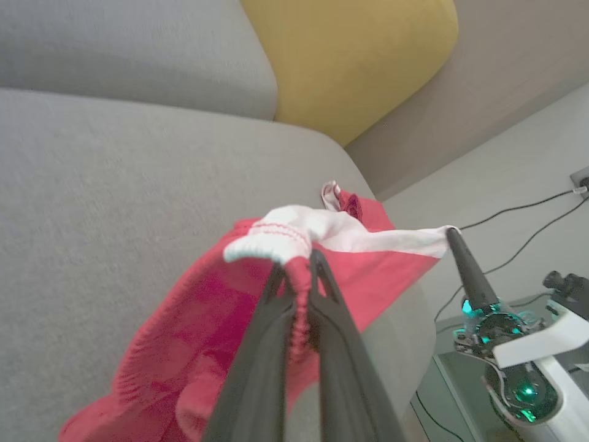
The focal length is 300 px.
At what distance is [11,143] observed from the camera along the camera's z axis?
25.0cm

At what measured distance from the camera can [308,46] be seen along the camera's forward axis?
0.632m

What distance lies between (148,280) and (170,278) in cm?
1.9

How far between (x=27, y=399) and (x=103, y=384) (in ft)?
0.134

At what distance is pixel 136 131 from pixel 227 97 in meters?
0.290

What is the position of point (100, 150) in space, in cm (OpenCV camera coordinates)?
(-19.2, -6.9, 29.8)

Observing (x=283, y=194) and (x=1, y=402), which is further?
(x=283, y=194)

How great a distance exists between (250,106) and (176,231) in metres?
0.433

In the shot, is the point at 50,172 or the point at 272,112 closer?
the point at 50,172

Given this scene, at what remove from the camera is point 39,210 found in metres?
0.233

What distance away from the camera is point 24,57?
0.338m

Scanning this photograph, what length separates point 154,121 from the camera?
35.3cm

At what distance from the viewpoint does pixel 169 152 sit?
0.350 m

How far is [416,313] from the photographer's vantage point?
1.809ft

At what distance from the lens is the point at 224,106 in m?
0.594

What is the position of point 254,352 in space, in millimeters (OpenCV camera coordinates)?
(-9, 30, 66)

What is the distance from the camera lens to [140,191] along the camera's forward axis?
0.299 metres

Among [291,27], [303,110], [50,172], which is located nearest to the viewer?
[50,172]

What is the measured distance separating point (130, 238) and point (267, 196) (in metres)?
0.193

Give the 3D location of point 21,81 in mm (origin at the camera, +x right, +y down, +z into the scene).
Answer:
(-317, -162, 345)

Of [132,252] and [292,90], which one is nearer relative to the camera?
[132,252]

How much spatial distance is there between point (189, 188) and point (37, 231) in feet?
0.482

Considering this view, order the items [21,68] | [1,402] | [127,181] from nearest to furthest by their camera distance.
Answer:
[1,402] → [127,181] → [21,68]
